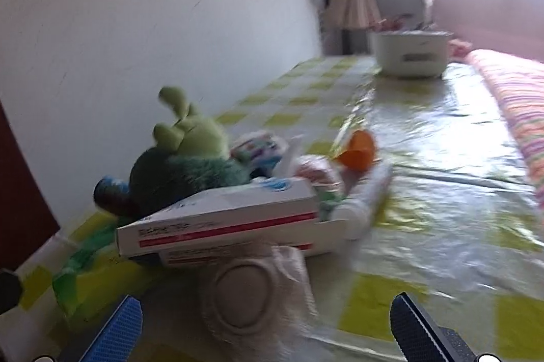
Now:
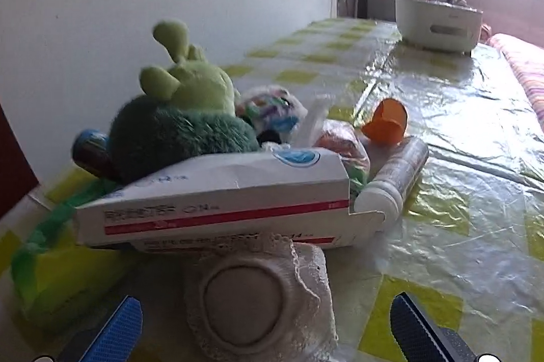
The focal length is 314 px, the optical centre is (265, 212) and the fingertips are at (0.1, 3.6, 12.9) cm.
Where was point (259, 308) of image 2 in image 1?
[254, 296]
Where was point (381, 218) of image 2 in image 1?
[345, 224]
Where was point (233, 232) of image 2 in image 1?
[232, 241]
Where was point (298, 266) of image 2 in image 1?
[281, 260]
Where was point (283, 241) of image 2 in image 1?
[270, 245]
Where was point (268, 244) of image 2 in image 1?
[259, 248]
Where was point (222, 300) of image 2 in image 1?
[227, 294]
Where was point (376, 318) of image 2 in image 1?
[353, 305]
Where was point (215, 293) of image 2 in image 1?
[222, 289]
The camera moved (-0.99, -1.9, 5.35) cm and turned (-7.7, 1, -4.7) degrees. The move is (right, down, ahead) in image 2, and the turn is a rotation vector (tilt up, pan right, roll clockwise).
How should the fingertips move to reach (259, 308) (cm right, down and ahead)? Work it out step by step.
In image 1: (254, 296)
Lens distortion: small
With the camera's turn undone = (254, 296) rotated by (7.7, -1, 4.7) degrees = (244, 251)
Shift in y = 251 - 308 = -57 px
Pixels from centre = 251 - 212 = 39 px
Depth = (focal length * move down - pixels from centre * move ahead) / shift = (314 * (-1.9) - 39 * 5.35) / (-57) = (-596.6 - 208.65) / (-57) = -805.25 / (-57) = 14.1 cm
Right of the camera: about -0.3 cm
Down from the camera: about 4.5 cm
Offset = (right, down, depth) - fingertips = (-0.3, 4.5, 14.1) - (0.1, 3.6, 12.9) = (-0.4, 0.9, 1.2) cm
Between the fingers? maybe
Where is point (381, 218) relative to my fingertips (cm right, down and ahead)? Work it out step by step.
In image 1: (345, 224)
Lens distortion: too large to triangulate
Estimated depth: about 17.0 cm
Right of the camera: about 6.6 cm
Down from the camera: about 0.4 cm
Offset = (right, down, depth) - fingertips = (6.6, 0.4, 17.0) - (0.1, 3.6, 12.9) = (6.5, -3.2, 4.1) cm
Between the fingers? no
